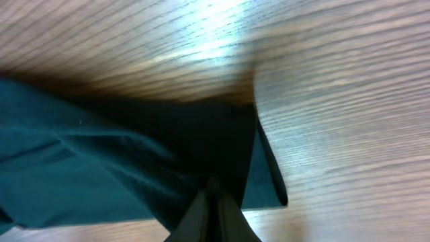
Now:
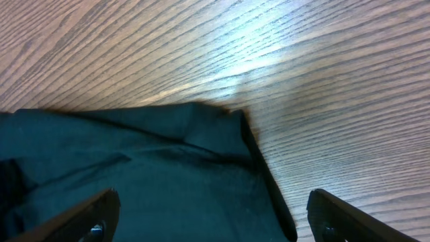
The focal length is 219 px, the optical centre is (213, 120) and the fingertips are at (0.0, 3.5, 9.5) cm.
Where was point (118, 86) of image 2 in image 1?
[103, 47]
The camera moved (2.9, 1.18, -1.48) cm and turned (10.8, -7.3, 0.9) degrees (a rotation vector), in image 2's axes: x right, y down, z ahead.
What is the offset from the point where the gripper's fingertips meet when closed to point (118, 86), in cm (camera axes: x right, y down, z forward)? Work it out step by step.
In image 1: (103, 47)
Lens distortion: small
Without the rotation = (103, 47) rotated by (-10.8, 7.3, -0.9) degrees = (139, 95)
Disparity in x = 139 - 118 = 21 px
Pixels from centre = 139 - 213 = -74 px
Depth = (focal length * move right - pixels from centre * move ahead) / disparity = (219 * 2.9 - (-74) * (-1.48)) / 21 = (635.1 - 109.52) / 21 = 525.58 / 21 = 25.0 cm
Right of the camera = (x - centre x) * depth / focal length = (118 - 213) * 25.0 / 219 = -10.8 cm
Down from the camera = (y - centre y) * depth / focal length = (86 - 120) * 25.0 / 219 = -3.9 cm
Offset = (right, down, depth) - fingertips = (-10.8, -3.9, 25.0) - (0.0, 3.5, 9.5) = (-10.8, -7.4, 15.5) cm
Between the fingers? no
